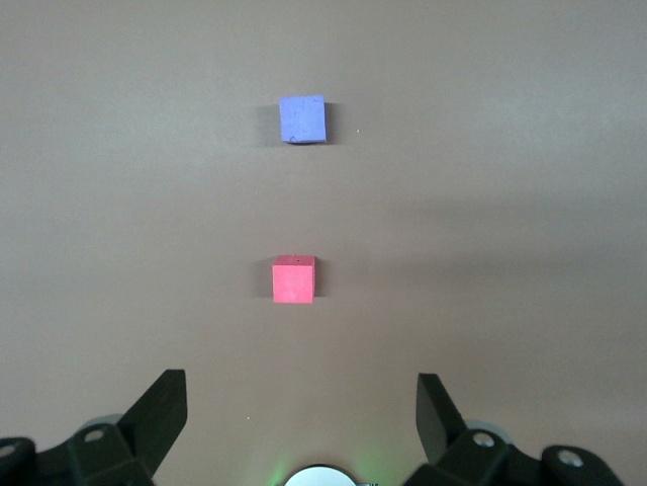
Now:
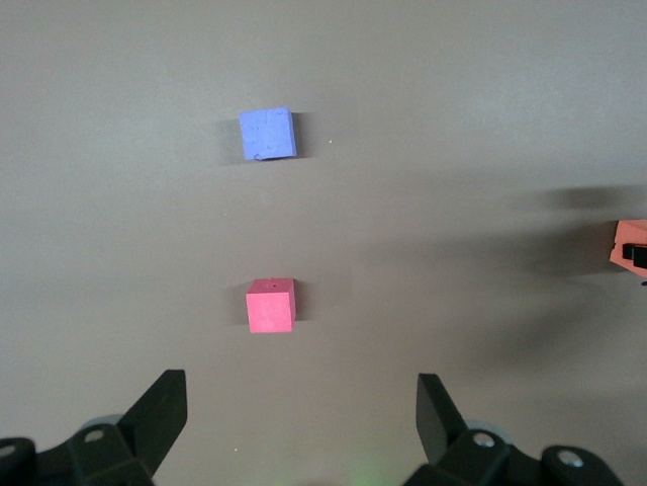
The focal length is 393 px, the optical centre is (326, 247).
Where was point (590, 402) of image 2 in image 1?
[584, 390]
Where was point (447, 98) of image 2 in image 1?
[466, 98]
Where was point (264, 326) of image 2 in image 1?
[287, 297]
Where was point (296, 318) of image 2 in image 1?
[316, 293]
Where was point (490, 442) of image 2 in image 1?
on the gripper
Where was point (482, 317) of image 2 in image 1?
[488, 302]
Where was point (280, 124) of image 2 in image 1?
[316, 110]
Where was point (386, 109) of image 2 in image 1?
[411, 105]
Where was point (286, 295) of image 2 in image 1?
[309, 268]
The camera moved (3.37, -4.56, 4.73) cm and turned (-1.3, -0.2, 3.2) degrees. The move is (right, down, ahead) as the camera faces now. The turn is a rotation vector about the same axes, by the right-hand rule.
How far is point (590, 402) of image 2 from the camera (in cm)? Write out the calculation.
Same point in image 1: (584, 390)
Lens distortion: small
Corrected for the turn = (584, 390) rotated by (1.3, 0.2, -3.2) degrees = (591, 366)
Disparity in y = 366 - 402 = -36 px
Pixels from centre = 366 - 247 = 119 px
Depth = (focal length · move down - pixels from centre · move ahead) / disparity = (393 · (-4.56) - 119 · 4.73) / (-36) = (-1792.08 - 562.87) / (-36) = -2354.95 / (-36) = 65.4 cm
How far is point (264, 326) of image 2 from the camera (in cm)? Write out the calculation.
Same point in image 1: (287, 297)
Lens distortion: small
Corrected for the turn = (287, 297) rotated by (1.3, 0.2, -3.2) degrees = (291, 290)
Disparity in y = 290 - 326 = -36 px
Pixels from centre = 290 - 247 = 43 px
Depth = (focal length · move down - pixels from centre · move ahead) / disparity = (393 · (-4.56) - 43 · 4.73) / (-36) = (-1792.08 - 203.39) / (-36) = -1995.47 / (-36) = 55.4 cm
